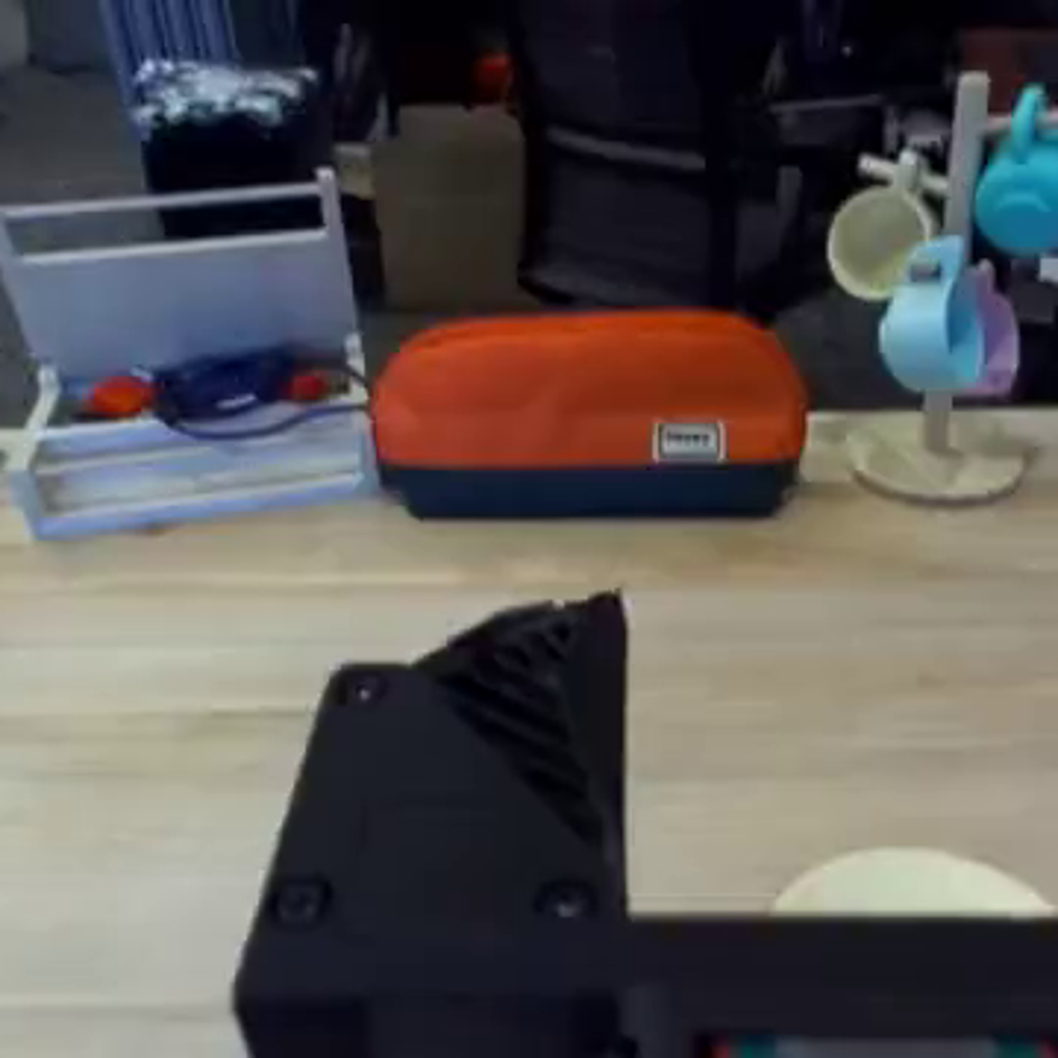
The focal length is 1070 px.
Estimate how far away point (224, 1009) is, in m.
0.340
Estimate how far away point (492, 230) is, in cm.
305.9
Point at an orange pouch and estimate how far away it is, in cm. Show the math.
Pixel: (592, 412)
Edges: (374, 414), (803, 414)
Span in pixels = 803 − 374 = 429 px
True span ≈ 22.9 cm
Depth = focal length × true span / span in pixels = 1070 × 22.9 / 429 = 57.1 cm
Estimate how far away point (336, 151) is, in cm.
342.9
